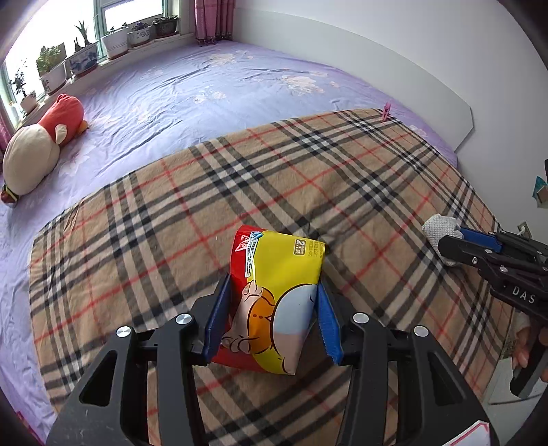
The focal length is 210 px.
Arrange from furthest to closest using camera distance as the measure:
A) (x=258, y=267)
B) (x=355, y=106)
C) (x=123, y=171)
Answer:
(x=355, y=106), (x=123, y=171), (x=258, y=267)

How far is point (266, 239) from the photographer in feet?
0.374

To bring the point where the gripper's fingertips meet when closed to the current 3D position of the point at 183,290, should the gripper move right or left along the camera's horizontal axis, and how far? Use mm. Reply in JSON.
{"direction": "left", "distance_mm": 57}

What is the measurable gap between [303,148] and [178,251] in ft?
0.520

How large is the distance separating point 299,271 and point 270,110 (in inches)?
28.50

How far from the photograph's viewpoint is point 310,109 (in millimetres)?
722

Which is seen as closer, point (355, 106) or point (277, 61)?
point (355, 106)

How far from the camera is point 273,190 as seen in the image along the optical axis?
0.173 metres

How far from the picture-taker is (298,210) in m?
0.162

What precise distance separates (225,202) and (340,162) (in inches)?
4.77

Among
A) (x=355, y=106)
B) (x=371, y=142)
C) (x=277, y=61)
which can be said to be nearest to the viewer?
(x=371, y=142)

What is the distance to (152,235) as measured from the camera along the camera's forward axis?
14.1 cm

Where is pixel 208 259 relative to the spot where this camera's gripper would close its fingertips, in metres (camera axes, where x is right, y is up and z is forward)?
(-0.043, 0.012, 0.005)

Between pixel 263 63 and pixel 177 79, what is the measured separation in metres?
0.511

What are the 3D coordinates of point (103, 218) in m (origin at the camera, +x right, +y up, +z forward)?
(-0.155, 0.007, 0.146)

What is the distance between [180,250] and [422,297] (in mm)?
186

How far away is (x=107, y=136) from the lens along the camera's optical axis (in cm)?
56.0

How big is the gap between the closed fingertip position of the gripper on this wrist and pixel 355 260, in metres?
0.061

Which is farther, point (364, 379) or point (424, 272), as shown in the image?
point (424, 272)

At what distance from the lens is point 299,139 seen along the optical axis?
22.0 centimetres

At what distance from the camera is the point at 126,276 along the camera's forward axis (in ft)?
0.399

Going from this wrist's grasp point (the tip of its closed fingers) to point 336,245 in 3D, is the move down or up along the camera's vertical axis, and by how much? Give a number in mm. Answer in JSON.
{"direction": "up", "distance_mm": 20}

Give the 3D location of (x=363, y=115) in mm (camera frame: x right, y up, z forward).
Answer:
(143, 175, 279)

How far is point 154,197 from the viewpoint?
0.163 meters

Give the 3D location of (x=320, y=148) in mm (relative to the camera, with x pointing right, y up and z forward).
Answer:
(51, 83, 212)

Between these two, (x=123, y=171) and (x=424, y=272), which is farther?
(x=123, y=171)

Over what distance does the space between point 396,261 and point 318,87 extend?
98.2 centimetres
